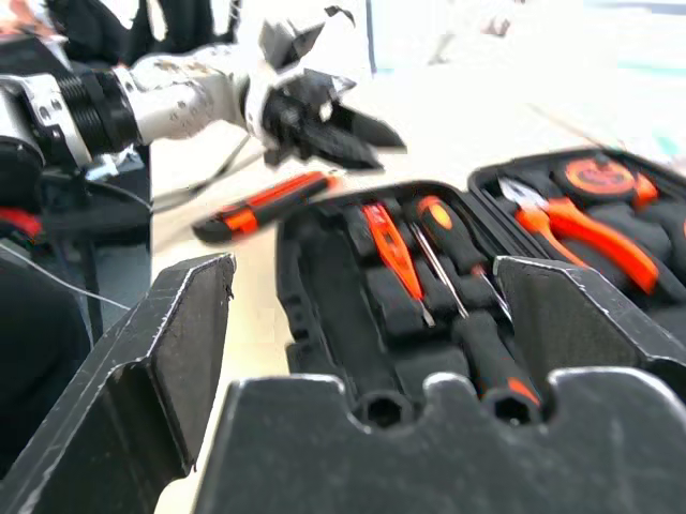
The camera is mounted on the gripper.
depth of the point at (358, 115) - 32.7 centimetres
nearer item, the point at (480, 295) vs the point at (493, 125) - The point at (480, 295)
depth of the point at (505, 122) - 48.2 centimetres
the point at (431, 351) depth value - 22.4 centimetres
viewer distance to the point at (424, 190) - 33.4 centimetres
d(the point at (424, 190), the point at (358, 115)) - 7.8 centimetres
